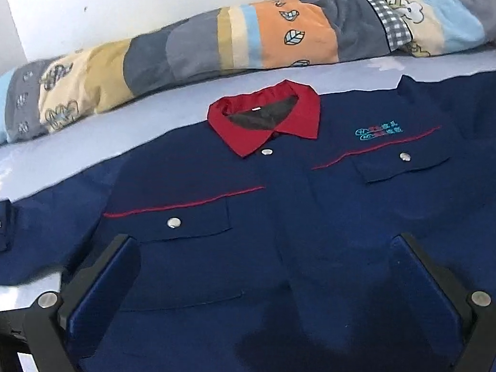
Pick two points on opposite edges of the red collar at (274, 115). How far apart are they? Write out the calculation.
Actual size ~ 16.2 cm
Opposite edges: (214, 131), (320, 104)
Apparent size = sqrt((320 - 214)**2 + (131 - 104)**2) = 109 px
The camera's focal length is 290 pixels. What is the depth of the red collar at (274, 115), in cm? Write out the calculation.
Distance from the camera = focal length * actual size / apparent size = 290 * 16.2 / 109 = 43.1 cm
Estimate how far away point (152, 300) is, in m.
0.22
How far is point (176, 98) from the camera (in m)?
0.60
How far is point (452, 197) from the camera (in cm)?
25.6
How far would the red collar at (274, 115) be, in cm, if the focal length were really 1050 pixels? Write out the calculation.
Distance from the camera = focal length * actual size / apparent size = 1050 * 16.2 / 109 = 156.1 cm
